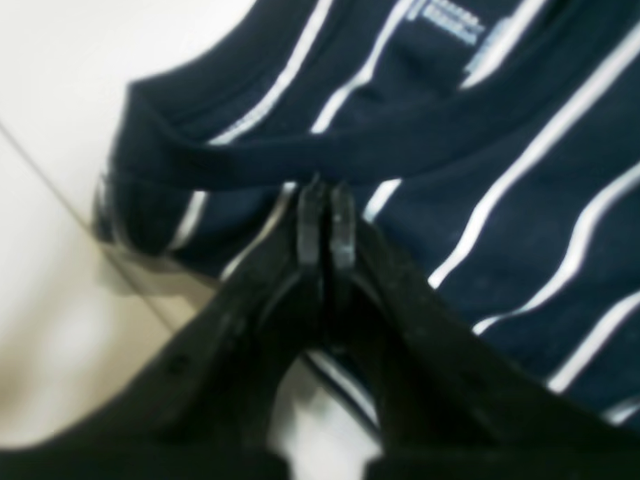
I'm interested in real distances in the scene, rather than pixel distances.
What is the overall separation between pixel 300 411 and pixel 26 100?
14.2 cm

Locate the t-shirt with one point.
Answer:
(573, 195)

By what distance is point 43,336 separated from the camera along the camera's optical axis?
123mm

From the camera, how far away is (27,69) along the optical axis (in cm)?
12.2

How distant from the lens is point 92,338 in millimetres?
126

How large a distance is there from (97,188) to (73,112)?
26 millimetres

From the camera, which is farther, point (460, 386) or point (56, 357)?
point (56, 357)

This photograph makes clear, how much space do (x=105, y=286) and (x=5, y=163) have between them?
4.9 cm

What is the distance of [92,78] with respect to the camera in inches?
4.96

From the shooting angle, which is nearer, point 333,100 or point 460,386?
point 460,386

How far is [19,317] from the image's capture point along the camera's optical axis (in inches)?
4.78

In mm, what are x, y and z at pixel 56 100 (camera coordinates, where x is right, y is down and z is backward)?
(-85, -45, -124)

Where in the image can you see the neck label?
(447, 16)

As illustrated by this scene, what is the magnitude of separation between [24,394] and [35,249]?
0.046 m

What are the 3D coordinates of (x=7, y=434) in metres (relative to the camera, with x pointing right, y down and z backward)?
(-0.098, 0.061, -0.120)

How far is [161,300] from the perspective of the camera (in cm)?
13.1

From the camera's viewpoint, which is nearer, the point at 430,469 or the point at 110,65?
the point at 430,469

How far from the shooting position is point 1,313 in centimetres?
12.0

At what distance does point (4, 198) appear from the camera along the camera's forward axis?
12.0 centimetres
